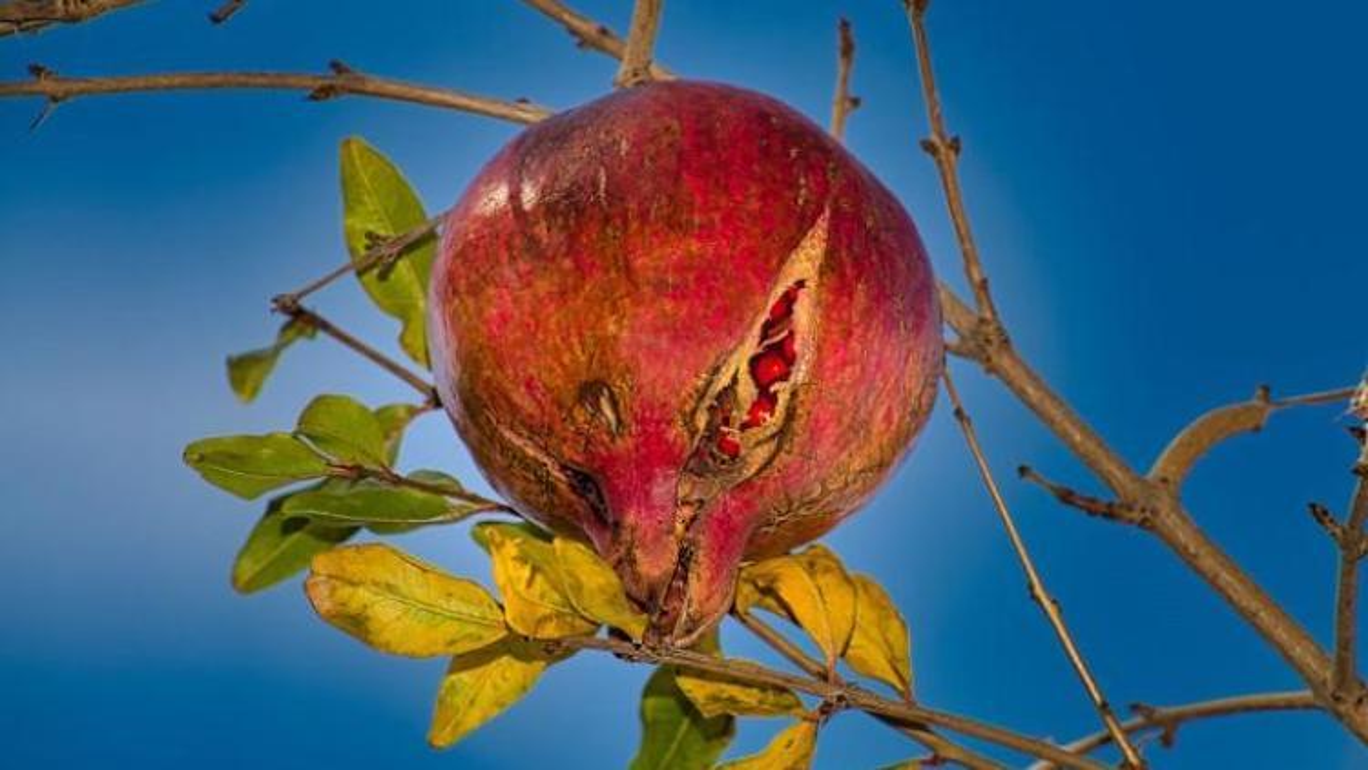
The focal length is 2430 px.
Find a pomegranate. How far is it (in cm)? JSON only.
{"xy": [681, 334], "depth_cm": 35.0}
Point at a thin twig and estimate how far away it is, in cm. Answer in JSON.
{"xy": [1191, 716], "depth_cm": 46.8}
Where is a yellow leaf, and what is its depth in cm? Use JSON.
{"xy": [402, 603], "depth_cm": 38.2}
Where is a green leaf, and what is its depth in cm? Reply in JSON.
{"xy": [380, 223], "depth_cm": 47.0}
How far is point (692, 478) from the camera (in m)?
0.365
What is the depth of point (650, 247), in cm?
35.3
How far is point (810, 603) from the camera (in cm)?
41.0
